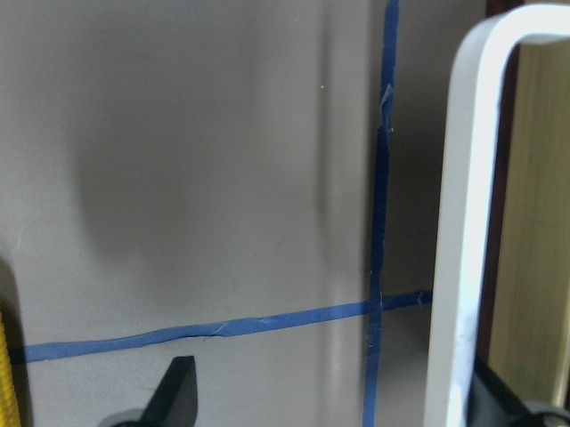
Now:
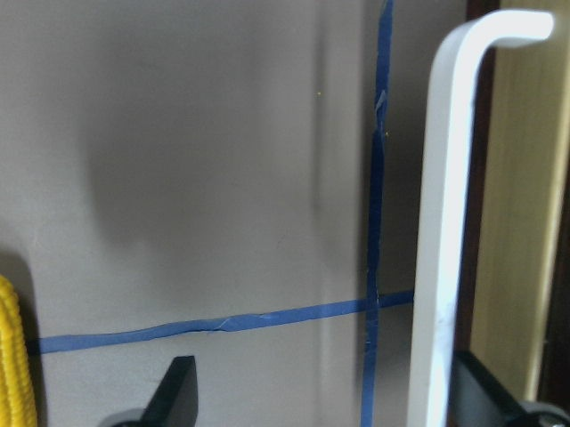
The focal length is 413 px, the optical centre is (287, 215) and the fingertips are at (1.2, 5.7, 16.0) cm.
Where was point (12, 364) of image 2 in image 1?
out of view
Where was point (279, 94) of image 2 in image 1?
[280, 87]
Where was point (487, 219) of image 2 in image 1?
[510, 223]
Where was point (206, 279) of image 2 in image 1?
[202, 283]
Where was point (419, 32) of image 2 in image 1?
[426, 24]
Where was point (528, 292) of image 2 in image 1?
[554, 303]
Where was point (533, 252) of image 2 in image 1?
[562, 259]
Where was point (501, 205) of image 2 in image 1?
[526, 209]
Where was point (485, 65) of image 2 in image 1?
[511, 63]
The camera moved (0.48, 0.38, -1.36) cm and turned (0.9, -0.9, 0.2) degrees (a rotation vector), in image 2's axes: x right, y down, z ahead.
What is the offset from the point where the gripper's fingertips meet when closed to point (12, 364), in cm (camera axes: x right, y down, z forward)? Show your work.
In image 1: out of view, so can't triangulate
Depth by eye ~ 19.9 cm
Right of the camera = (x - centre x) * depth / focal length = (12 - 287) * 19.9 / 413 = -13.3 cm
Down from the camera = (y - centre y) * depth / focal length = (364 - 215) * 19.9 / 413 = 7.2 cm
From the fingertips = (right, down, depth) - fingertips = (-13.3, 7.2, 19.9) - (1.2, 5.7, 16.0) = (-14.5, 1.5, 3.9) cm
Is that point where the fingertips would close? no
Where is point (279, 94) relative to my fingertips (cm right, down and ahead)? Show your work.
In image 1: (280, 87)
Lens distortion: small
Corrected for the turn = (280, 87) rotated by (-0.9, 0.9, -0.2) degrees = (286, 94)
Shift in x = 286 - 279 = 7 px, too small to triangulate
Depth by eye ~ 25.4 cm
Right of the camera = (x - centre x) * depth / focal length = (279 - 287) * 25.4 / 413 = -0.5 cm
Down from the camera = (y - centre y) * depth / focal length = (94 - 215) * 25.4 / 413 = -7.4 cm
From the fingertips = (right, down, depth) - fingertips = (-0.5, -7.4, 25.4) - (1.2, 5.7, 16.0) = (-1.7, -13.1, 9.4) cm
Is that point where the fingertips would close? no
